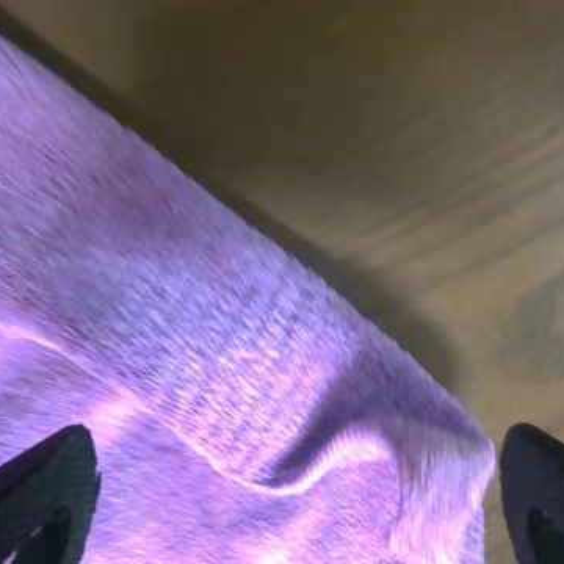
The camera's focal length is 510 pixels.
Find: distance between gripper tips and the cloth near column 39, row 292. 7.8 centimetres away.
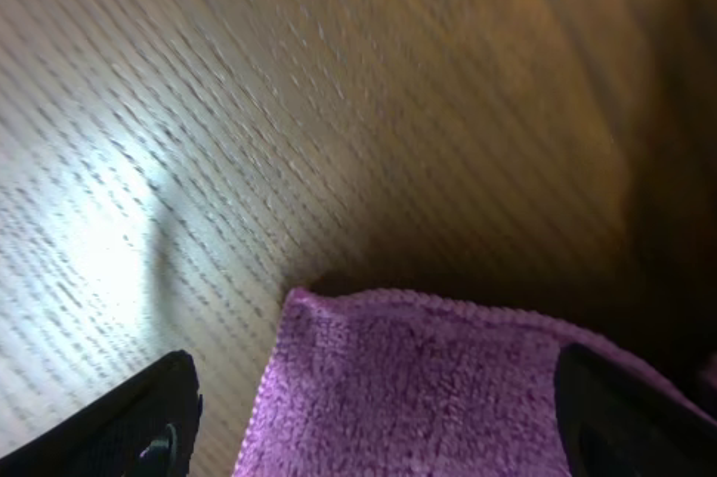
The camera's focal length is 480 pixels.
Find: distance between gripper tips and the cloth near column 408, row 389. 2.4 centimetres away.
